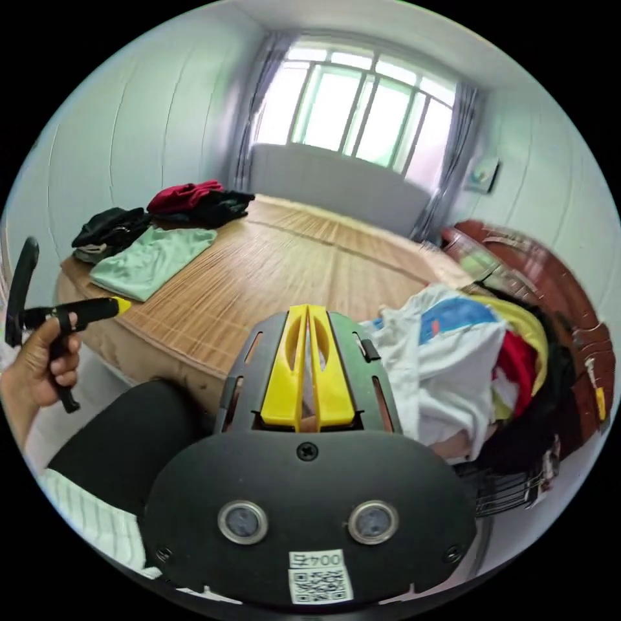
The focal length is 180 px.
Operator: depth of the spot at column 248, row 188
Robot: 2.142 m
Operator: How much distance separates the camera from the spot at column 250, row 215?
Robot: 0.983 m
Operator: State how much farther from the camera the spot at column 429, row 206 is than the spot at column 151, row 258.
Robot: 1.405 m
Operator: Could you figure out which of the spot at column 205, row 170 and the spot at column 217, row 388 is farther away?
Robot: the spot at column 205, row 170
Operator: What is the direct line distance between the spot at column 205, row 170 and the spot at column 248, row 188?
Robot: 0.696 m
Operator: Tell me the distance between the camera and the spot at column 427, row 306.
Robot: 0.576 m
